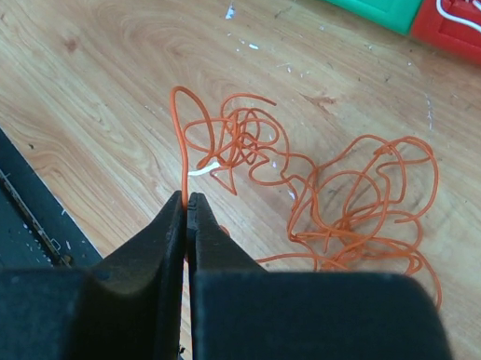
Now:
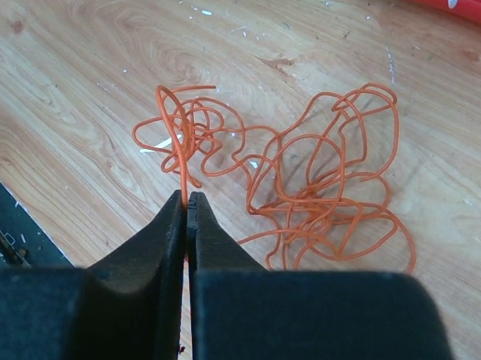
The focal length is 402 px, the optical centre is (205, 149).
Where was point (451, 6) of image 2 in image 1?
out of view
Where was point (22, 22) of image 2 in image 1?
[76, 42]
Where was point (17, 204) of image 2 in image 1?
[63, 212]
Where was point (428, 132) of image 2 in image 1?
[462, 179]
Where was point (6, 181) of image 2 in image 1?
[55, 191]
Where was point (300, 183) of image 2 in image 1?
[337, 215]
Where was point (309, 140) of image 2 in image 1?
[347, 177]
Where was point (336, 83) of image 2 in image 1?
[375, 124]
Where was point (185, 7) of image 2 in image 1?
[233, 40]
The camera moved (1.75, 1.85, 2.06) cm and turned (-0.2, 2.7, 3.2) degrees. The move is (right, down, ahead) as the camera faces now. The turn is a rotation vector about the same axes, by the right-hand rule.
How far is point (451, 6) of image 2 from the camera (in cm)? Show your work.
Match in image 1: out of view, so can't triangulate
Depth by eye ≈ 20.6 cm
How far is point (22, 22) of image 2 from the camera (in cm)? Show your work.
Match in image 1: (76, 42)
Lens distortion: small
Corrected for the turn = (76, 42) rotated by (0.2, -2.7, -3.2) degrees = (49, 47)
Shift in x = 49 - 22 = 27 px
Pixels from centre = 49 - 205 = -156 px
Depth = (focal length * move right - pixels from centre * move ahead) / shift = (402 * 1.75 - (-156) * 2.06) / 27 = (703.5 - (-321.36)) / 27 = 1024.86 / 27 = 38.0 cm
